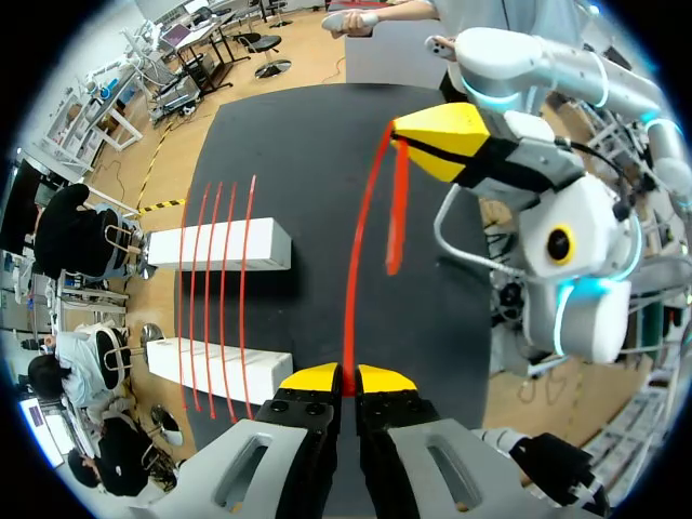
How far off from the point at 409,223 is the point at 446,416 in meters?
0.41

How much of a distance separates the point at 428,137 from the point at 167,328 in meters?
1.79

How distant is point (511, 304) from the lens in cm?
100.5

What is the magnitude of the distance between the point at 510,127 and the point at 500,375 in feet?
4.88

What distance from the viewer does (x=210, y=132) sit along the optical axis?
0.49 meters

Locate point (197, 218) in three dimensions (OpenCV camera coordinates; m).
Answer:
(-0.361, -0.113, 0.442)

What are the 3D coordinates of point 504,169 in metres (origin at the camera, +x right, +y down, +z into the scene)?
(0.096, -0.062, 0.111)

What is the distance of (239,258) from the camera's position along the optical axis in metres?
0.31

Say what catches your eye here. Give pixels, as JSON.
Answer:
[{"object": "tape", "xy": [355, 260]}]

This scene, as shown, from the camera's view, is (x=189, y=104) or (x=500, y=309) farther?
(x=189, y=104)

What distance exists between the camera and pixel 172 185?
136.2cm

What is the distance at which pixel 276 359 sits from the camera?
0.34 metres

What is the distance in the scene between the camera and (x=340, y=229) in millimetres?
431

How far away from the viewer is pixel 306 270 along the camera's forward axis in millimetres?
419

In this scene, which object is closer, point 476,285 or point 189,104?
point 476,285

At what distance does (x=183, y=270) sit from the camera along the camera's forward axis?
0.41 meters

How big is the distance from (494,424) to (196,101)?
377.3 centimetres

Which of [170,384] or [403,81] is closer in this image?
[403,81]
